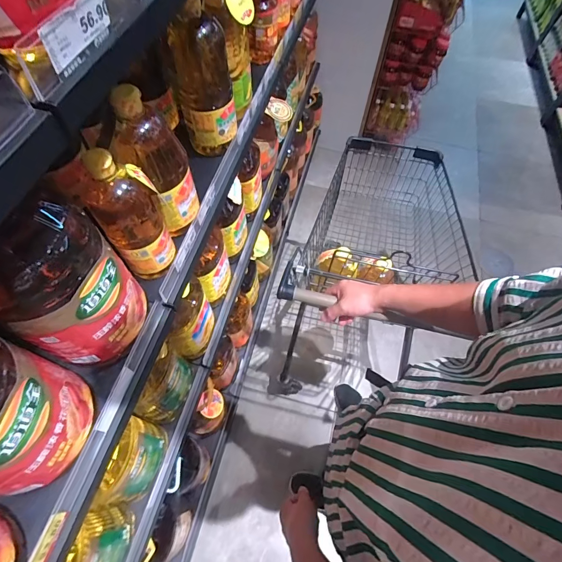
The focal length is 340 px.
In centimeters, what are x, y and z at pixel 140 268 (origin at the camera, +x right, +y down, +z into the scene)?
(-24.3, -2.2, 58.8)

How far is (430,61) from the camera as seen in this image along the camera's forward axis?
1.629 meters

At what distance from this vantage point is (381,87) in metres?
1.771

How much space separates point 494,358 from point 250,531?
1.218m

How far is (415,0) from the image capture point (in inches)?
60.43

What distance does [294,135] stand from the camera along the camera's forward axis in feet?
5.032

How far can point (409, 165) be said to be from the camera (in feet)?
3.901

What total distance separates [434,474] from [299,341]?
4.097 ft

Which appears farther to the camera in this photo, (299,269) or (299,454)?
(299,454)

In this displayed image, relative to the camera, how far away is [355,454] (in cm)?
43.1

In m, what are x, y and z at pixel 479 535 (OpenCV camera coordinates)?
(0.117, 0.150, 0.200)

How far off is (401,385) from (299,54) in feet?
4.684

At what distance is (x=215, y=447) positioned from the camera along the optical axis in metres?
1.181

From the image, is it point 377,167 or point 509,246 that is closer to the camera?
point 377,167

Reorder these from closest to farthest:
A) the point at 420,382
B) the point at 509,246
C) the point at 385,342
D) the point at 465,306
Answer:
the point at 420,382
the point at 465,306
the point at 385,342
the point at 509,246

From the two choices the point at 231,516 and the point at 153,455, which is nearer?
the point at 153,455

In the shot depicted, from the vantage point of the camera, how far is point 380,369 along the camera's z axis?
1.528 meters

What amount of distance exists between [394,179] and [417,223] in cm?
18.1

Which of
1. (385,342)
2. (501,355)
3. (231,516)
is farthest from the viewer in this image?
(385,342)

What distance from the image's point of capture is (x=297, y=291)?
2.162 feet

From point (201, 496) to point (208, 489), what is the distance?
3.7cm

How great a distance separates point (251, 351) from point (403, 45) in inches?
62.33

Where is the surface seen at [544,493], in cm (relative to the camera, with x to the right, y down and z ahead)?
(14.6, 11.7, 18.7)
